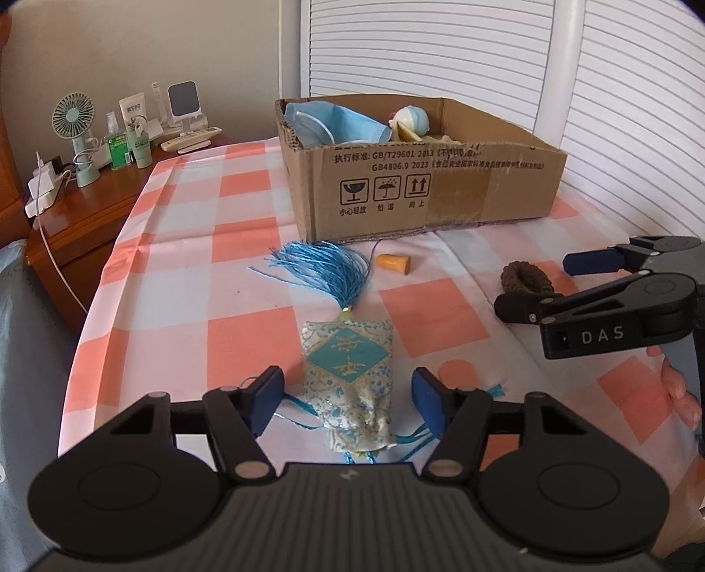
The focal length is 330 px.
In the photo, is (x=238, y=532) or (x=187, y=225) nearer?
(x=238, y=532)

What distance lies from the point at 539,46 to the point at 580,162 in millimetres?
214

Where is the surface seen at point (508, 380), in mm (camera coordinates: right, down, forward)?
(89, 47, 163)

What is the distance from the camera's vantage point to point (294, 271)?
22.6 cm

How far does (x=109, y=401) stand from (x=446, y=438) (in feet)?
0.57

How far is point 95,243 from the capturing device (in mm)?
428

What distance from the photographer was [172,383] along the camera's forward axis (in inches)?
6.18

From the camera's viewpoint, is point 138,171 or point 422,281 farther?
point 138,171

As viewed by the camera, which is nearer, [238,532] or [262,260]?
[238,532]

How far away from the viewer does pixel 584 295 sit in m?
0.13

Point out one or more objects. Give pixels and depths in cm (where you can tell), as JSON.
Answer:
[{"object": "cardboard box", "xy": [423, 185], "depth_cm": 22.9}, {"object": "hair tie", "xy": [527, 277]}, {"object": "small plush toy", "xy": [412, 121], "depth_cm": 38.5}, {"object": "small orange wooden knob", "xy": [395, 264], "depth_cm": 22.3}, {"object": "patterned blue-and-cream sachet", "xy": [348, 383], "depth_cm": 13.9}, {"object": "blue tassel", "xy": [328, 271], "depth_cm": 22.3}]

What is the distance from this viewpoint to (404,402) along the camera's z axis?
156mm

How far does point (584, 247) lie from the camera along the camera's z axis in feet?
0.86

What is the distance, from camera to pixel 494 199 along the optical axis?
25.4 centimetres

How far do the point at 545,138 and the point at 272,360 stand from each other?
52.0 centimetres

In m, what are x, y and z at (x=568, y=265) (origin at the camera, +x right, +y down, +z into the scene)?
(0.183, -0.025, 0.230)

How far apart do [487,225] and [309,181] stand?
0.564 ft

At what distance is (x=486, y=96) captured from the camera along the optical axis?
1.611ft
